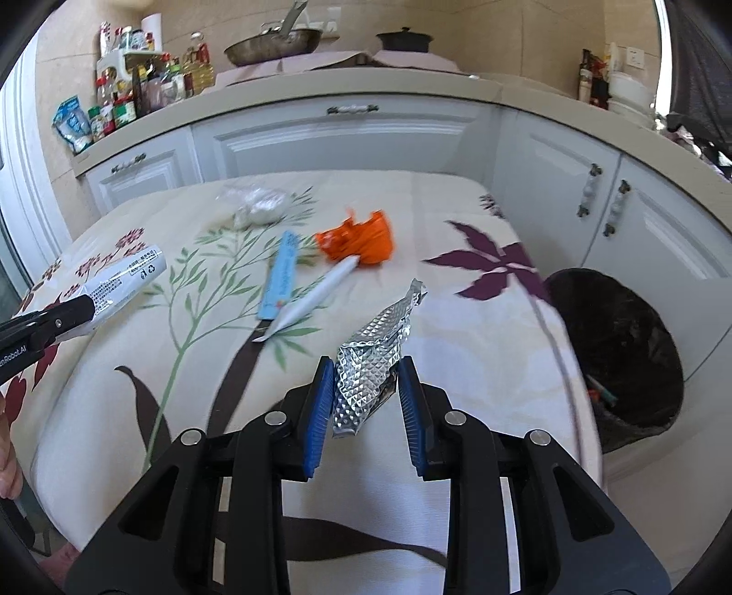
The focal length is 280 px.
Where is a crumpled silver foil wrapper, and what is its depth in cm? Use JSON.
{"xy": [373, 353], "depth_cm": 12.6}
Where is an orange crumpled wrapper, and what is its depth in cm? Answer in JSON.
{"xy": [359, 240], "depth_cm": 21.0}
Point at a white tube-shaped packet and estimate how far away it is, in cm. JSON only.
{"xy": [316, 297], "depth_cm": 18.1}
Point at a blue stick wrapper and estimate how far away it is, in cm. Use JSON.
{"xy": [280, 277], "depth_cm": 20.4}
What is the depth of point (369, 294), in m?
0.202
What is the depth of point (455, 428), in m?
0.070
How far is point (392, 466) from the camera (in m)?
0.115
